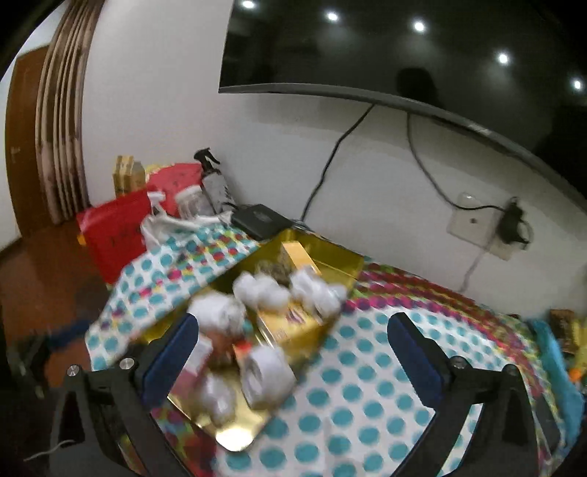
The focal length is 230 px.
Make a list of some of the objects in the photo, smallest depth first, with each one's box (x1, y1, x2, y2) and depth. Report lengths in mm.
- yellow box: [257, 302, 325, 358], 246 mm
- white wall socket: [448, 193, 519, 261], 326 mm
- red gift bag: [77, 189, 150, 284], 332 mm
- yellow box: [280, 241, 321, 275], 341 mm
- gold tray: [142, 229, 364, 451], 398 mm
- yellow box: [112, 155, 123, 198], 408 mm
- white plastic bag: [141, 192, 232, 250], 413 mm
- spray bottle: [194, 148, 236, 215], 522 mm
- red gift bag: [147, 163, 202, 217], 528 mm

